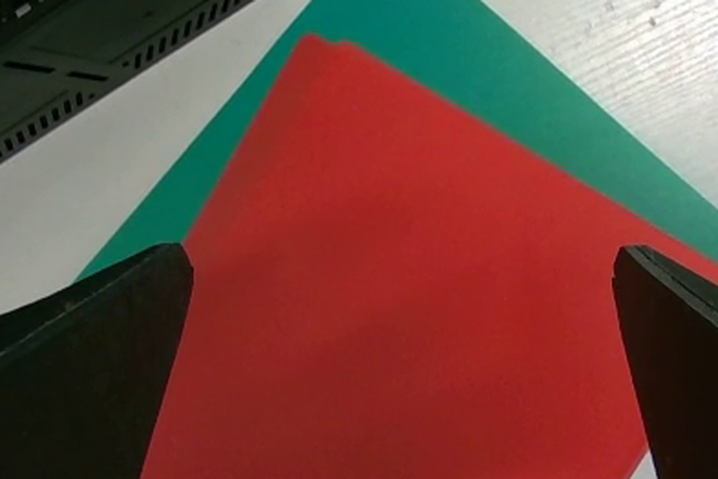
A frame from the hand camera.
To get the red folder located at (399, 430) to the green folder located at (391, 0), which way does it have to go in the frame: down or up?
Up.
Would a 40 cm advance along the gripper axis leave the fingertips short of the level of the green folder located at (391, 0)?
No.
